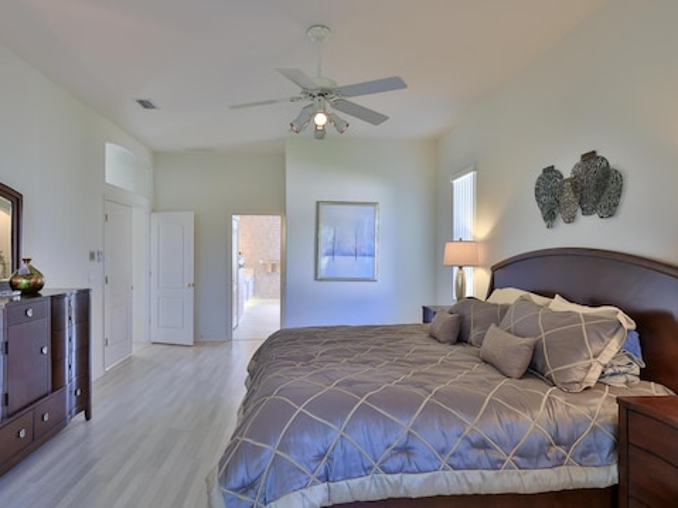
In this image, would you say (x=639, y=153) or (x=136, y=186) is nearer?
(x=639, y=153)

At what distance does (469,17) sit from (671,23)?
1073 mm

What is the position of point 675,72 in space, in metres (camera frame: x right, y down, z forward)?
(1.74, -0.94, 2.15)

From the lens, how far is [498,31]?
2.86 metres

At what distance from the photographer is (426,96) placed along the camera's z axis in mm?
4041

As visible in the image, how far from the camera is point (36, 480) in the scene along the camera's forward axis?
2.43 metres

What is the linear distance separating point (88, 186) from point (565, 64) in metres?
4.59

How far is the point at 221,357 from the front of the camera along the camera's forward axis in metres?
5.35

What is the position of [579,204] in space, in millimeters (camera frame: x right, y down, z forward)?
(1637, -337, 2813)

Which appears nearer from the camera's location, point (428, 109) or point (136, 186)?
point (428, 109)

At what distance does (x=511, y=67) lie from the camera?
341cm

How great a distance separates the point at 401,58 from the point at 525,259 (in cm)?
192

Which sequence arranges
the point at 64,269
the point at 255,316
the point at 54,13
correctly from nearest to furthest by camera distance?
1. the point at 54,13
2. the point at 64,269
3. the point at 255,316

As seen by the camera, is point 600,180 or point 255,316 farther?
point 255,316

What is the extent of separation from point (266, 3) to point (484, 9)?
1.37 metres

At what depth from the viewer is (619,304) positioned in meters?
2.41

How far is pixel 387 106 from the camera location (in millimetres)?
4298

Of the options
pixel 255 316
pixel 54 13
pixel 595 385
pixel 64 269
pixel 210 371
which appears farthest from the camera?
pixel 255 316

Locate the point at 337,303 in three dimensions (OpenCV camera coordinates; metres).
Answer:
(-0.03, 0.68, 5.54)

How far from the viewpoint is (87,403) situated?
3318 millimetres

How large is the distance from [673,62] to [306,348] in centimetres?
260

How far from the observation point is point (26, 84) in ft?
10.6

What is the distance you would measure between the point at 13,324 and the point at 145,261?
366 centimetres
